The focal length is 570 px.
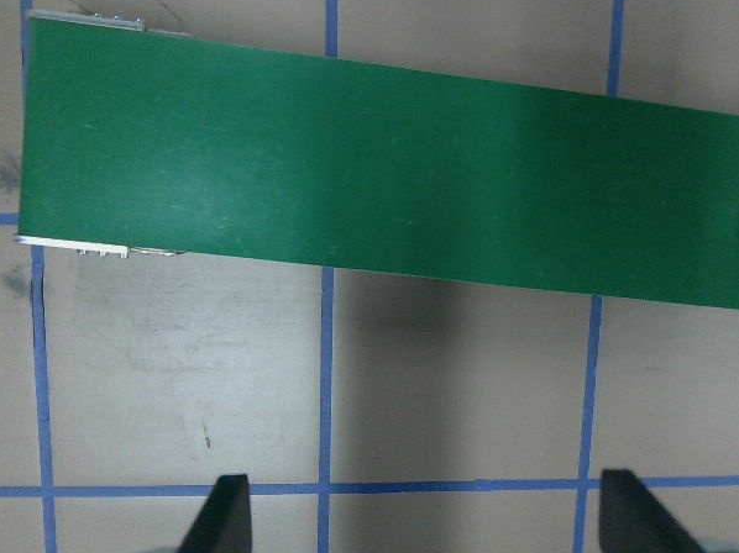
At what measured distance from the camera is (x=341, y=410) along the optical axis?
0.51 meters

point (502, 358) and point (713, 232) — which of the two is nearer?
point (713, 232)

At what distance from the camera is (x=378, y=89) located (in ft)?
1.37

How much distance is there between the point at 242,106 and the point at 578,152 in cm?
25.2

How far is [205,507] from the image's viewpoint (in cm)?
12.8

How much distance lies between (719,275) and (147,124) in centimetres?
44.8

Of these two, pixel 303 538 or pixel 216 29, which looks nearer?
pixel 216 29

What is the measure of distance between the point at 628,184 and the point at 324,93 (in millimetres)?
240

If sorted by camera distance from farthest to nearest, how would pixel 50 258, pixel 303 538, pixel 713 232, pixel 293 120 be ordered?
pixel 303 538 > pixel 50 258 > pixel 713 232 > pixel 293 120

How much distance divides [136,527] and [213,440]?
0.348ft

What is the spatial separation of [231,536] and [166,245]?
32.0cm

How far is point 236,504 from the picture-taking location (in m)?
0.13

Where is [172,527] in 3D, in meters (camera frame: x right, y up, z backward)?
(-0.176, -0.225, -0.513)

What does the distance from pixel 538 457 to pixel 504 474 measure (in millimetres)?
35

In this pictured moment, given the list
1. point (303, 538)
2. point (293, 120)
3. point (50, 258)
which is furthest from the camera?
point (303, 538)

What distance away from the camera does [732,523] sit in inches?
21.63

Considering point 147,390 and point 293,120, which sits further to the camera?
point 147,390

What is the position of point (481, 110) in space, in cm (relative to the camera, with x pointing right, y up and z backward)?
(8.3, 12.4, -42.4)

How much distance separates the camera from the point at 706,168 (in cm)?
43.7

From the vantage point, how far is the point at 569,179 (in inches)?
17.03

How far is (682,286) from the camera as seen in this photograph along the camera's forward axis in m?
0.45

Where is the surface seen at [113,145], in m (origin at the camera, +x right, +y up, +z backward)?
(-0.181, 0.093, -0.406)

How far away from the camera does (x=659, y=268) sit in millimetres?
443
